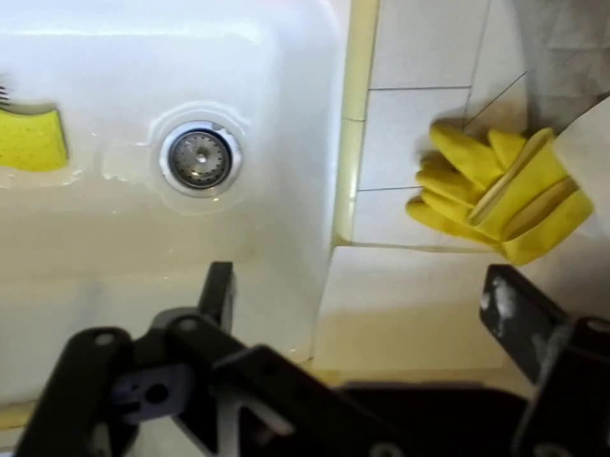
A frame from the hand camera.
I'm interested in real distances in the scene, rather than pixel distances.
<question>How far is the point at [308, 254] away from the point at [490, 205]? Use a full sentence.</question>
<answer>The real-world distance between the point at [308, 254] and the point at [490, 205] is approximately 22.5 cm.</answer>
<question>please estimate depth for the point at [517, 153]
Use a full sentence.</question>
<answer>In this image, the depth of the point at [517, 153] is roughly 48.7 cm.</answer>
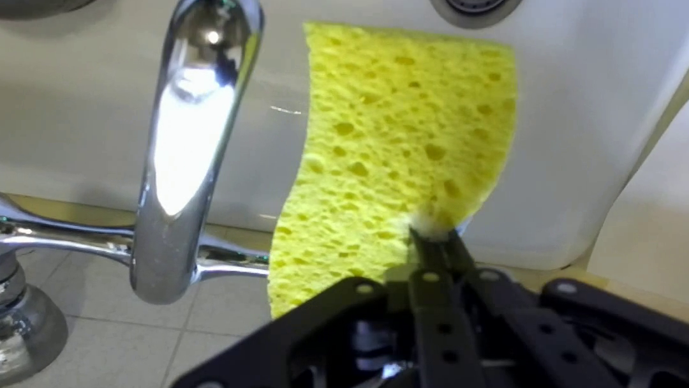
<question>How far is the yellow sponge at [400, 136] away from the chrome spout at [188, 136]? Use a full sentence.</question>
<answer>The real-world distance between the yellow sponge at [400, 136] and the chrome spout at [188, 136] is approximately 7.5 cm.</answer>
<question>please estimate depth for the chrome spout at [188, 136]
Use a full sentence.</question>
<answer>In this image, the depth of the chrome spout at [188, 136] is roughly 16.5 cm.</answer>
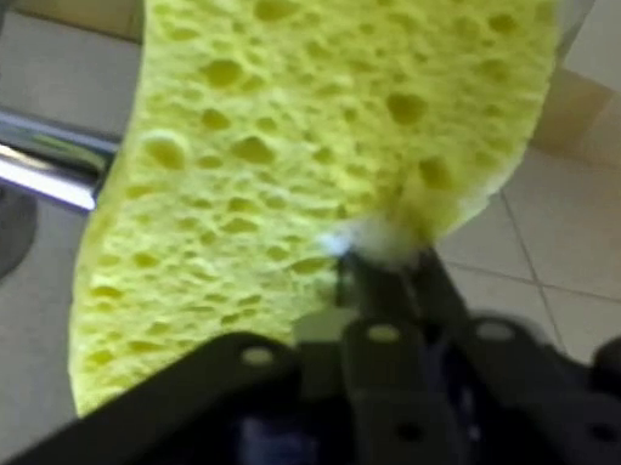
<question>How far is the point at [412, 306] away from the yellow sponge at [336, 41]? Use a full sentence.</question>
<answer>The real-world distance between the point at [412, 306] and the yellow sponge at [336, 41] is approximately 4.3 cm.</answer>
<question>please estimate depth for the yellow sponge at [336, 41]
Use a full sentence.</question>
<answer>In this image, the depth of the yellow sponge at [336, 41] is roughly 13.5 cm.</answer>
